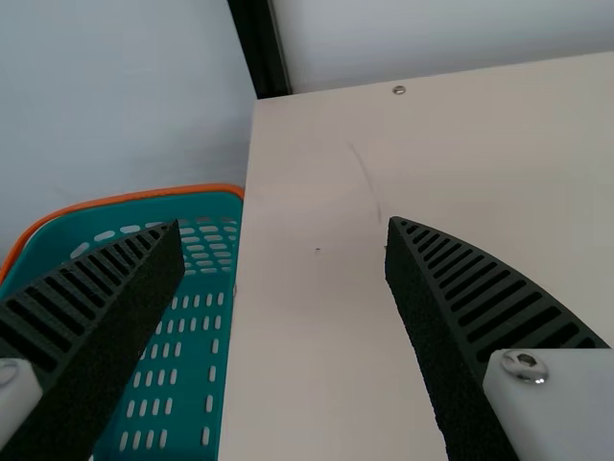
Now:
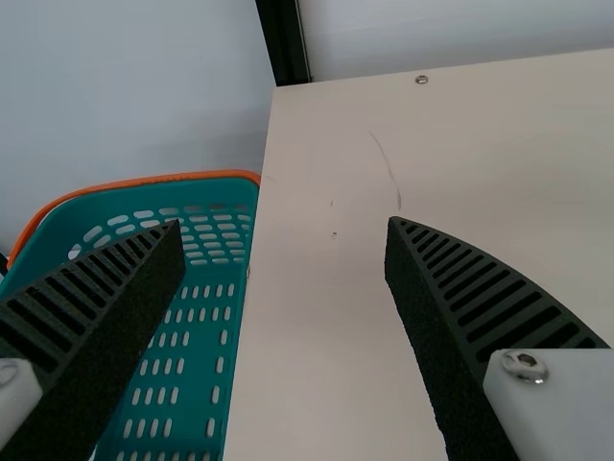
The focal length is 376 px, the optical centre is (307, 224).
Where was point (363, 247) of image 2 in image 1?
[345, 260]
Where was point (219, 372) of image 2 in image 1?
[211, 380]
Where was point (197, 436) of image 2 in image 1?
[192, 445]
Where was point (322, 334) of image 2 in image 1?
[308, 348]
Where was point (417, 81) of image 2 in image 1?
[395, 91]
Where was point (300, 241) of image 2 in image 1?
[284, 256]
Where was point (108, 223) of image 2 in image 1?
[95, 239]
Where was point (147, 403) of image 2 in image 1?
[141, 415]
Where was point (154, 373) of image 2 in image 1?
[148, 384]
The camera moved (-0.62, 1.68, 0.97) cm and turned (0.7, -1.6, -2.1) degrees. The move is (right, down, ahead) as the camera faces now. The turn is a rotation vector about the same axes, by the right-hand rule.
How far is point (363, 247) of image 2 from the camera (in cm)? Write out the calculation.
Same point in image 1: (345, 260)
Lens distortion: small
Corrected for the turn = (345, 260) rotated by (-0.7, 1.6, 2.1) degrees = (354, 266)
Parallax in y = 266 − 247 = 19 px
Pixels from centre = 266 − 224 = 42 px
Depth = (focal length × move down − pixels from centre × move ahead) / parallax = (376 × 1.68 − 42 × 0.97) / 19 = (631.68 − 40.74) / 19 = 590.94 / 19 = 31.1 cm
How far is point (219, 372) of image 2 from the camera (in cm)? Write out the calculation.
Same point in image 1: (211, 380)
Lens distortion: small
Corrected for the turn = (211, 380) rotated by (-0.7, 1.6, 2.1) degrees = (216, 381)
Parallax in y = 381 − 372 = 9 px, too small to triangulate
Depth by eye ≈ 48.9 cm
